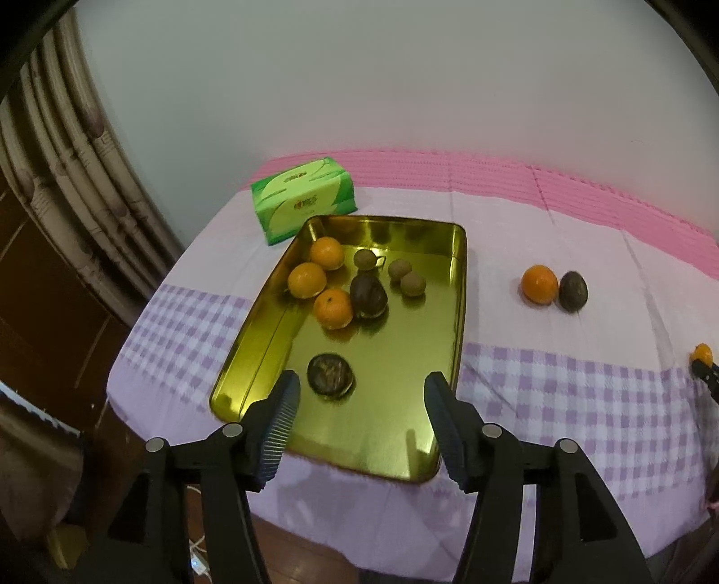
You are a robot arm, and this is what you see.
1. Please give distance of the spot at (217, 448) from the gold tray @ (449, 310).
23.5 centimetres
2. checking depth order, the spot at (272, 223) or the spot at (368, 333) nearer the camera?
the spot at (368, 333)
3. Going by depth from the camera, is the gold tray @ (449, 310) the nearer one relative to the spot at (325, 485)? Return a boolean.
false
